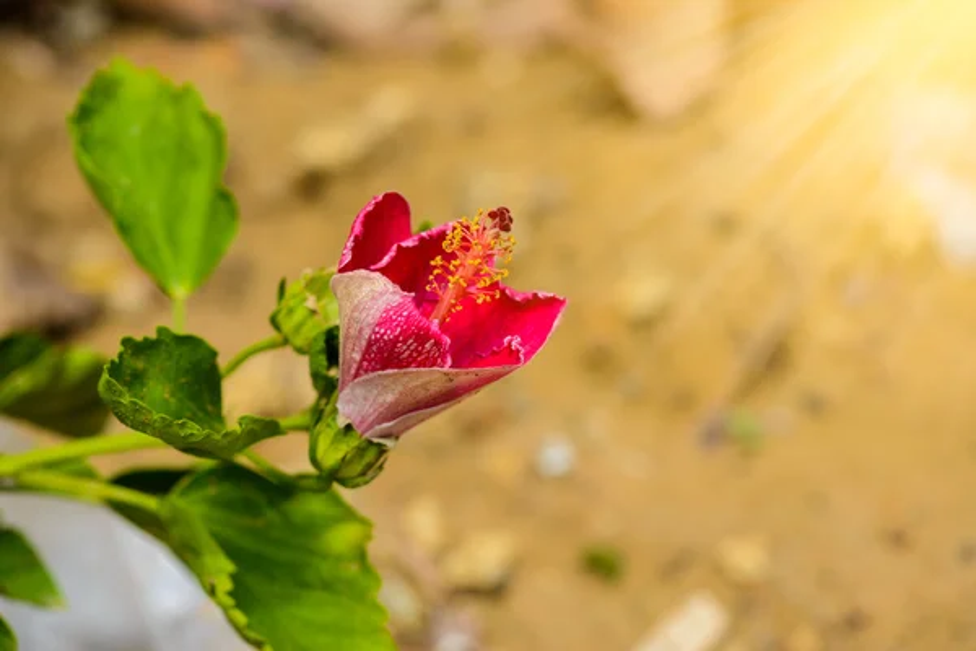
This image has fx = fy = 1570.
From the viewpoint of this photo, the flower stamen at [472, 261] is 35.1 cm away.
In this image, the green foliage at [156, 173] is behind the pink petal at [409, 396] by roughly 9.6 cm.
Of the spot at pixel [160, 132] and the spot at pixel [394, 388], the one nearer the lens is the spot at pixel [394, 388].
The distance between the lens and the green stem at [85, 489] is 40.5 cm.
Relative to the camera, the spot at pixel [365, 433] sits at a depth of 35.3 cm.
